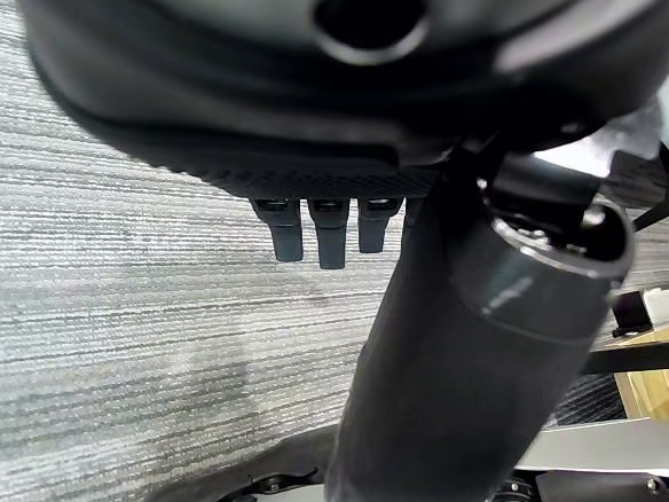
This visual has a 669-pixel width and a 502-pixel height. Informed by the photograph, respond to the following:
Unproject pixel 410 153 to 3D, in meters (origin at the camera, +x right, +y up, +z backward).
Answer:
(0.014, 0.017, -0.061)

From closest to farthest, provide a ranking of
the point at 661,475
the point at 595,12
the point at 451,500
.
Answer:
1. the point at 595,12
2. the point at 451,500
3. the point at 661,475

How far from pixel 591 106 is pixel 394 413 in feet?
0.207

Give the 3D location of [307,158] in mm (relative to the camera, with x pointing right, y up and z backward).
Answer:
(-5, 16, -63)

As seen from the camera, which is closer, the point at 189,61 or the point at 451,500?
the point at 189,61

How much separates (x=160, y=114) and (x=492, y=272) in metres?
0.055

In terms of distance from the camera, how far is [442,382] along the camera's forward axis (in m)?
0.060

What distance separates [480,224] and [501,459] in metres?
0.046

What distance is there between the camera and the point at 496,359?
5.4 cm

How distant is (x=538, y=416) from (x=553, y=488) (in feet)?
0.409

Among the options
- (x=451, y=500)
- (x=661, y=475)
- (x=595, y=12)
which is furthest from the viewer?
(x=661, y=475)

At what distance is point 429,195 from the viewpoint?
6.4cm

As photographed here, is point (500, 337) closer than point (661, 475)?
Yes

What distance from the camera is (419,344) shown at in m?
0.061

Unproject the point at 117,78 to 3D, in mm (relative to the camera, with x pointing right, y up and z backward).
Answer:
(-30, 24, -51)

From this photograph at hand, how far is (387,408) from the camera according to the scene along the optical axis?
69 mm

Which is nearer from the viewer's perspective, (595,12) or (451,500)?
(595,12)

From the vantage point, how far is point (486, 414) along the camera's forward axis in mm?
59

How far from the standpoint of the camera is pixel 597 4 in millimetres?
40

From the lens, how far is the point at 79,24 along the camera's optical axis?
0.147ft

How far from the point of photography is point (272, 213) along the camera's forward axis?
12.5cm

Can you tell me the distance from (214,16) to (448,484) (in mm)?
88

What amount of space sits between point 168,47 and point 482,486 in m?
0.092
